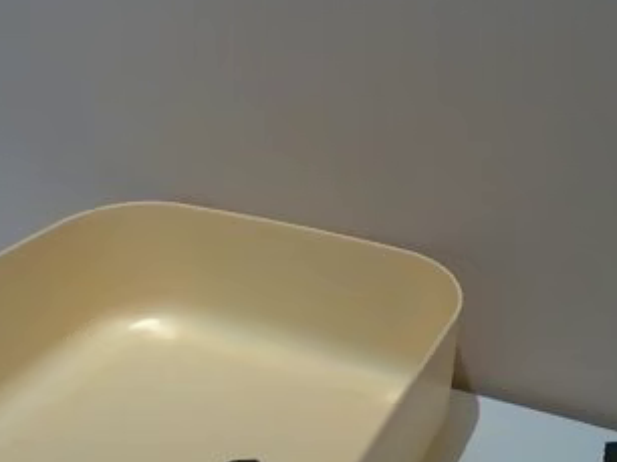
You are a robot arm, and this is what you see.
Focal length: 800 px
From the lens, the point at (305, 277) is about 45.9 cm away.
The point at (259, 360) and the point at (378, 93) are 17.6 cm apart.
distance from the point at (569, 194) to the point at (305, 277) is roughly 15.8 cm
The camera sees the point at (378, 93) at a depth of 40.6 cm.
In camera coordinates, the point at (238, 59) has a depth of 43.7 cm.
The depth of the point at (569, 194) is 37.9 cm.
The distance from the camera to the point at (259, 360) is 48.0 cm.
